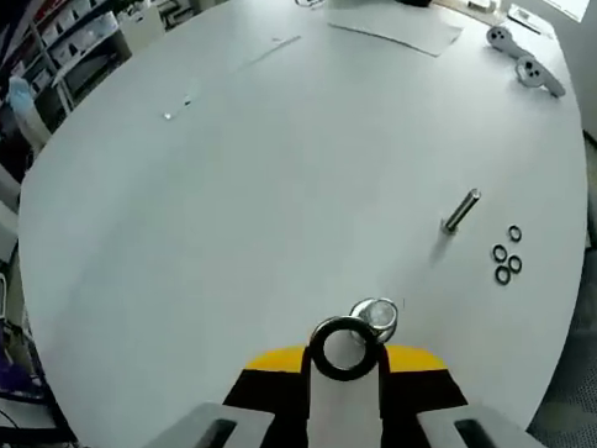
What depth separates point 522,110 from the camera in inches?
10.76

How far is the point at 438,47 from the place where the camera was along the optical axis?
0.365 m

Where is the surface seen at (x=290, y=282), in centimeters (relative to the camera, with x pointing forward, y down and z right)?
(21.7, 4.9, -0.7)

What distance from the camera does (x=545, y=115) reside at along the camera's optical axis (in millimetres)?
266

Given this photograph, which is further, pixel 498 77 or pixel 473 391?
pixel 498 77

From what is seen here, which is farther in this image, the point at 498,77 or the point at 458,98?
the point at 498,77

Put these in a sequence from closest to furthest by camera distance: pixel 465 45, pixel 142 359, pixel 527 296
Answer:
pixel 527 296 → pixel 142 359 → pixel 465 45

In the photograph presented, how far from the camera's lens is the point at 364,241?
22.3 cm

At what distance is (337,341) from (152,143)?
361 mm

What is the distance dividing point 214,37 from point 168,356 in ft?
2.144

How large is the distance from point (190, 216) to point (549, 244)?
0.394 metres

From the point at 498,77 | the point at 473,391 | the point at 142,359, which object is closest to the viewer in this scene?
the point at 473,391

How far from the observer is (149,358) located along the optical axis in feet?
0.668

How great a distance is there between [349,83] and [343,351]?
1.085 ft

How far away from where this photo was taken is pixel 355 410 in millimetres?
163

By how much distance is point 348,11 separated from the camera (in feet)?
1.568

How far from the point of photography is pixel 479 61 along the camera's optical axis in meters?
0.341

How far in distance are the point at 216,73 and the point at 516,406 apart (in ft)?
2.018

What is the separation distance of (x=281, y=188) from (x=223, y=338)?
0.152 m

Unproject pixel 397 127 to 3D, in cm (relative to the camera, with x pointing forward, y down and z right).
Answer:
(27.6, -11.5, 11.3)

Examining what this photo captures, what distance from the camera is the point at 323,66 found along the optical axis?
35.5cm

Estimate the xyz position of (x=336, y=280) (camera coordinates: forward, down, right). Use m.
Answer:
(0.212, 0.047, 0.031)
